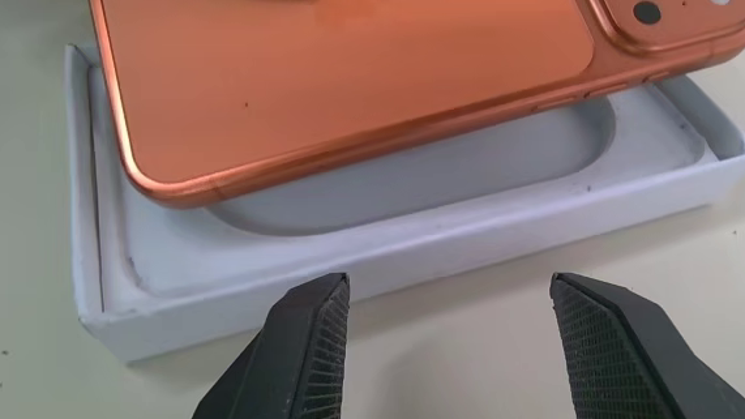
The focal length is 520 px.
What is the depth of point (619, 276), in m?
0.14
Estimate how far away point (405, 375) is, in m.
0.12
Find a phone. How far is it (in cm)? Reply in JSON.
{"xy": [245, 86], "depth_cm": 12.2}
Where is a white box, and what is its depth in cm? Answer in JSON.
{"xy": [167, 281], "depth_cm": 13.1}
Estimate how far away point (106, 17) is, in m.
0.12
